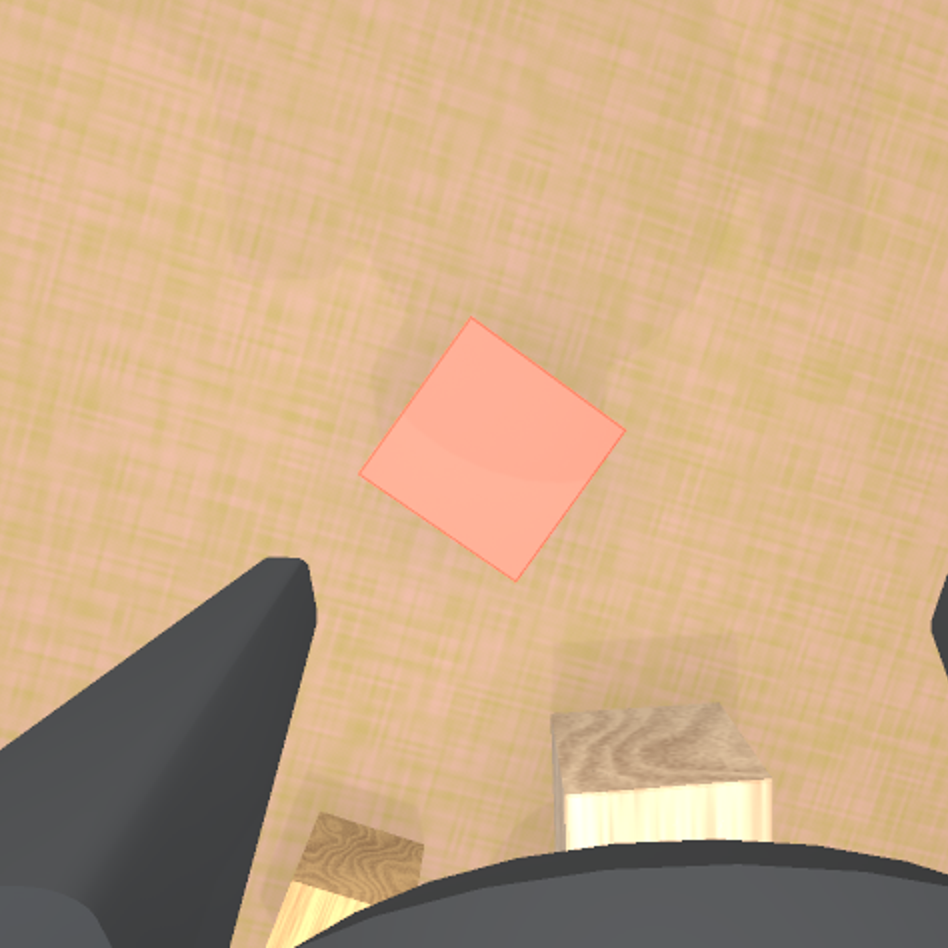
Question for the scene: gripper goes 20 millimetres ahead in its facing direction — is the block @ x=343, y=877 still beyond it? Yes.
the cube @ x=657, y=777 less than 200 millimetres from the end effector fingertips Yes.
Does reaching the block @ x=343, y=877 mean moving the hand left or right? left
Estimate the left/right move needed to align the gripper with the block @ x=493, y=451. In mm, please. left 29
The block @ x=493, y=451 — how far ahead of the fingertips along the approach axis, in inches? 3.4
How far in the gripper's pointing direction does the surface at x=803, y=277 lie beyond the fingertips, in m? 0.161
